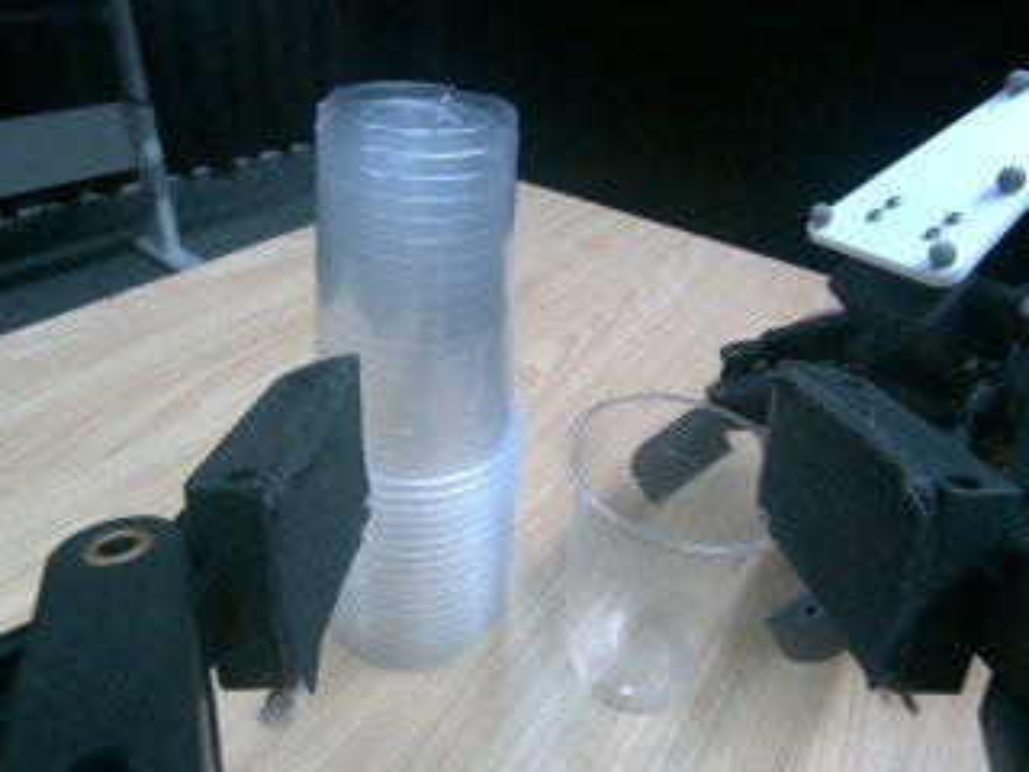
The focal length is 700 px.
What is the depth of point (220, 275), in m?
0.486
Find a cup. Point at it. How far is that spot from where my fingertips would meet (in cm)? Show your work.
Where the fingertips would meet: pixel (561, 433), depth ≈ 11.4 cm
Cup: pixel (651, 619), depth ≈ 20.8 cm
Forward = object depth − fingertip depth = 20.8 − 11.4 = 9.4 cm
Right of the fingertips ≈ 3.5 cm
Down from the fingertips ≈ 6.2 cm
Straight-line distance = √(forward² + right² + down²) = √(9.4² + 3.5² + 6.2²) = 11.8 cm
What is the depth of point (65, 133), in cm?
149.9
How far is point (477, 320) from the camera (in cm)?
18.7
